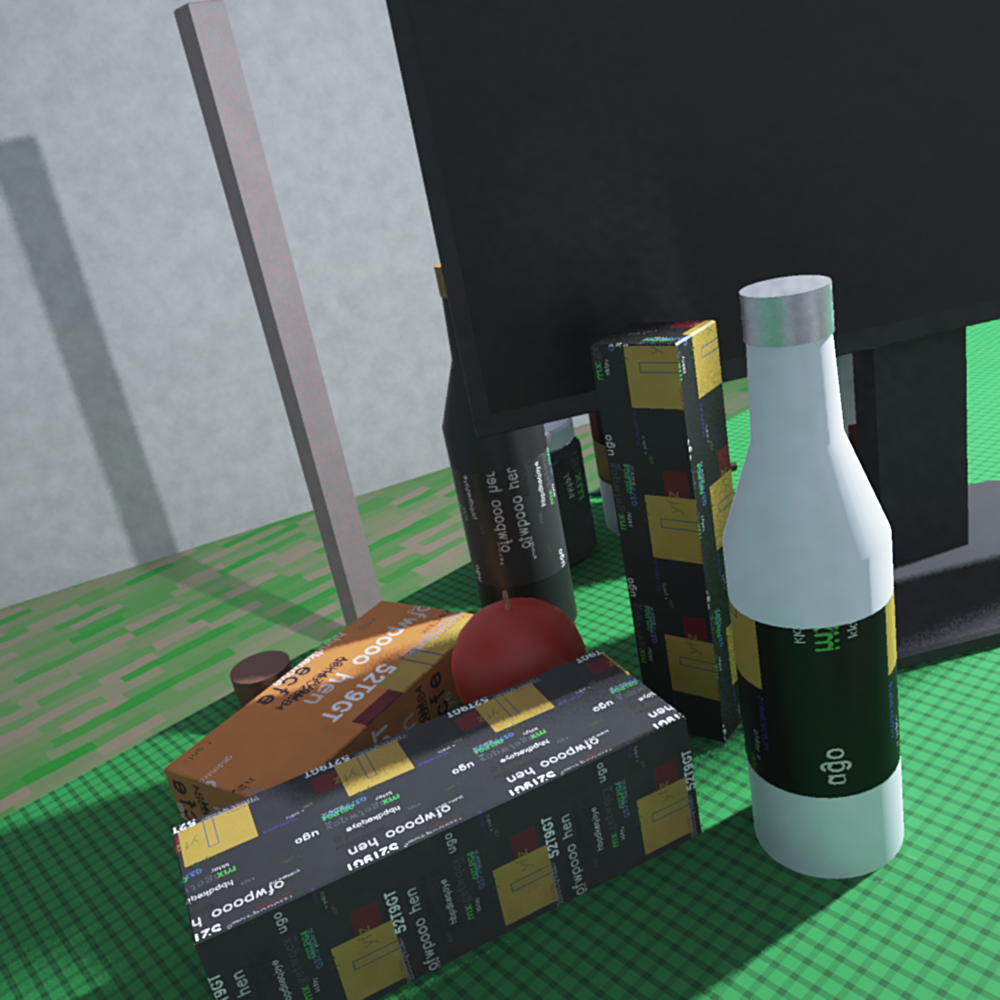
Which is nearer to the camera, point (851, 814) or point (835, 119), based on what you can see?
point (851, 814)

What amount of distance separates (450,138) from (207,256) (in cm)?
275.2

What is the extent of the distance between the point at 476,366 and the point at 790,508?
208 millimetres

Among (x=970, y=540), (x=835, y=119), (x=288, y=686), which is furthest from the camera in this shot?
(x=970, y=540)

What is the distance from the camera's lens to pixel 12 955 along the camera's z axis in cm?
43.1

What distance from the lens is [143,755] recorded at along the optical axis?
1.845ft

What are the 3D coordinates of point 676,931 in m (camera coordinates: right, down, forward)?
(0.068, 0.167, 0.375)

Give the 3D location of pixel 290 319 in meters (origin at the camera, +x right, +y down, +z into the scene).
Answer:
(-0.437, -0.376, 2.016)

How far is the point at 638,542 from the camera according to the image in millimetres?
455

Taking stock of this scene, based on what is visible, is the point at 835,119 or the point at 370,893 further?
the point at 835,119

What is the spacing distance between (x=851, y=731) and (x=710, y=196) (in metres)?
0.269

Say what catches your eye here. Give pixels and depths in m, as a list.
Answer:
- box [673, 511]: 0.435 m

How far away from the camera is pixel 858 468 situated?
34.1cm

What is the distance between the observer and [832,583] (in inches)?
13.19

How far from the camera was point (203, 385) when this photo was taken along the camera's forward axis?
121.96 inches

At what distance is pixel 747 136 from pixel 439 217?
6.18 inches

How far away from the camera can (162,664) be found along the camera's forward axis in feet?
8.173

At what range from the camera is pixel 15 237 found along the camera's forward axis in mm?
2786
